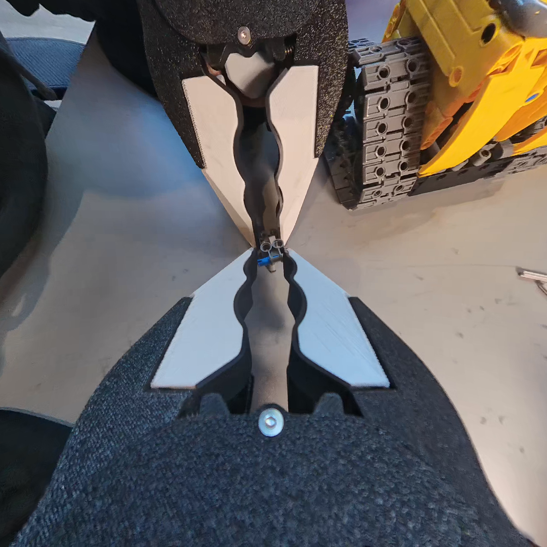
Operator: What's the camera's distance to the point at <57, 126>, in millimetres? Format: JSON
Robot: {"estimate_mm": 202}
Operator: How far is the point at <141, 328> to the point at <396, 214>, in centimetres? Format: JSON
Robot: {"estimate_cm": 21.3}
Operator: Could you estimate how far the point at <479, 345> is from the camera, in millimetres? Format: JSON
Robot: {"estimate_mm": 162}
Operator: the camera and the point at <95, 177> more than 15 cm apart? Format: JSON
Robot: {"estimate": true}
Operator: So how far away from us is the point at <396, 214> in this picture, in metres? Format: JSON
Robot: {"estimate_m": 0.186}
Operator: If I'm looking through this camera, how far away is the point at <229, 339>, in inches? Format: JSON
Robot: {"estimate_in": 3.0}
